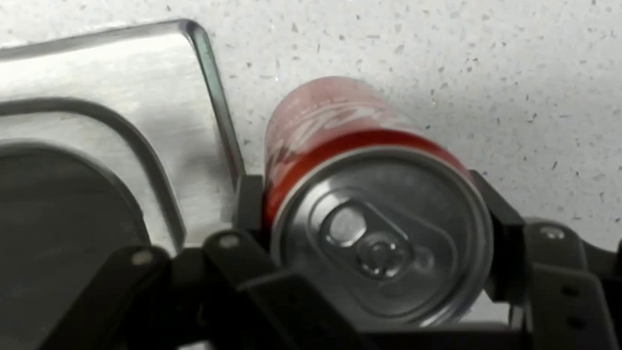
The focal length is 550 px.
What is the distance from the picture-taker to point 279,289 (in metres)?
0.100

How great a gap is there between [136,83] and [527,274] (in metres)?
0.167

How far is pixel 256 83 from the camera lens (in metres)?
0.228

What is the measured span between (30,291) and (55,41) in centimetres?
23.3

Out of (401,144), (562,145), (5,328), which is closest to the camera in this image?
(401,144)

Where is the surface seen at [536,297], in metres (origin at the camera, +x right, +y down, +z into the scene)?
(0.039, 0.021, 0.102)

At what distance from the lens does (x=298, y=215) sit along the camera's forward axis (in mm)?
135

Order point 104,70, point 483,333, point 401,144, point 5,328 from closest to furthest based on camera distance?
point 483,333 < point 401,144 < point 104,70 < point 5,328

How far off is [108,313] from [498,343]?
2.69 inches

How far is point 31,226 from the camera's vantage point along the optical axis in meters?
0.362

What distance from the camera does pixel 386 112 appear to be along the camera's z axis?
0.529 feet

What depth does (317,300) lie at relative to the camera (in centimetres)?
9.8

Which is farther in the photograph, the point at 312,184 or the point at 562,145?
the point at 562,145

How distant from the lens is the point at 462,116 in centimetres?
24.1

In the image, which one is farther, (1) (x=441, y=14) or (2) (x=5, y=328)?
(2) (x=5, y=328)

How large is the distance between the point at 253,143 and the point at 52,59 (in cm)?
9.0

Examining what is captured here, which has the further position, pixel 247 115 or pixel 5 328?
pixel 5 328

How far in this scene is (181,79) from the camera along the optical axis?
221mm

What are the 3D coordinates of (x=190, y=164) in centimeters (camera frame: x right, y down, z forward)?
(-5.1, -0.4, 23.1)

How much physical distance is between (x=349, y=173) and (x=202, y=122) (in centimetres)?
11.1

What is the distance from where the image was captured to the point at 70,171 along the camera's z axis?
0.345m

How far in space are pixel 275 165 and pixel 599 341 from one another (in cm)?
8.8

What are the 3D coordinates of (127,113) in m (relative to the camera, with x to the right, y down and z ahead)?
(-0.076, -0.025, 0.222)
